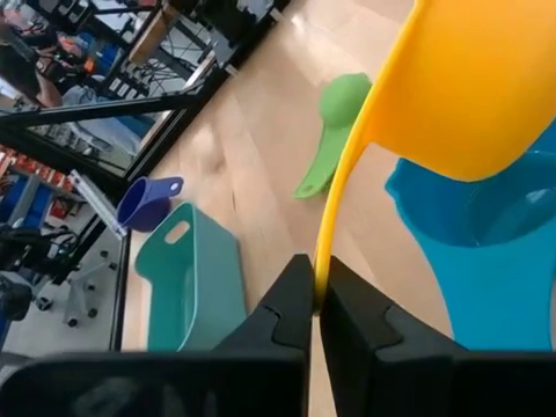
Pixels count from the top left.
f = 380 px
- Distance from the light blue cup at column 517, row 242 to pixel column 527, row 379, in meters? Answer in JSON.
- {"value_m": 0.118}
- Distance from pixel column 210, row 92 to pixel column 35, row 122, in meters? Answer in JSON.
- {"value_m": 0.274}
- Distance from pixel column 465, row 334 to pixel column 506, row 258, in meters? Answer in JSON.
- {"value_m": 0.031}
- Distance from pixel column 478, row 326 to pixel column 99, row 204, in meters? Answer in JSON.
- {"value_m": 0.636}
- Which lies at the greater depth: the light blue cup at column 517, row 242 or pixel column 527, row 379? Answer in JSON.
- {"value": "light blue cup at column 517, row 242"}
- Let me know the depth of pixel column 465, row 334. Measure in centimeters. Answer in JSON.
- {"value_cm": 13.7}
